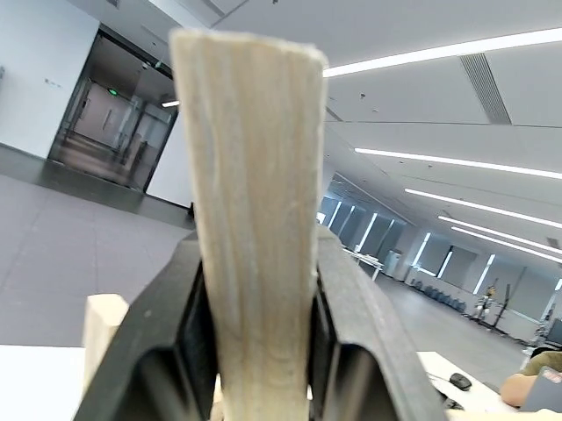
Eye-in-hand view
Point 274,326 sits 6 cm from the camera.
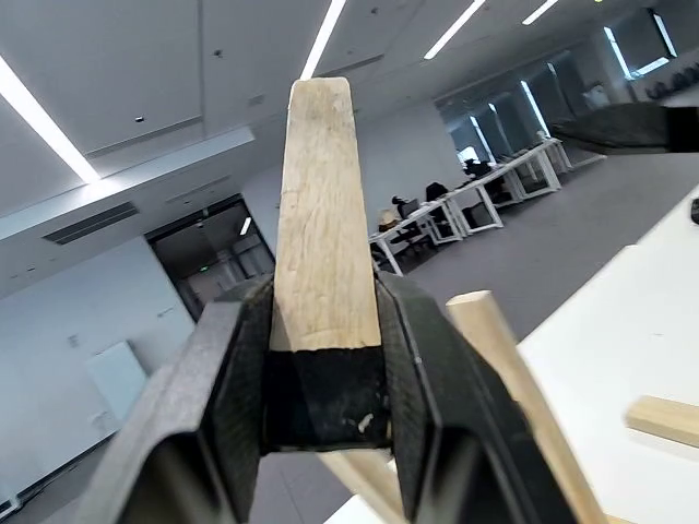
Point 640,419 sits 37 cm from the camera.
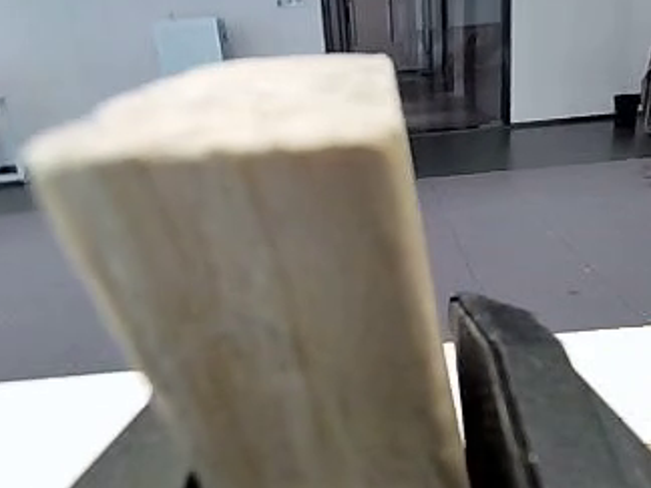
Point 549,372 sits 6 cm from the camera.
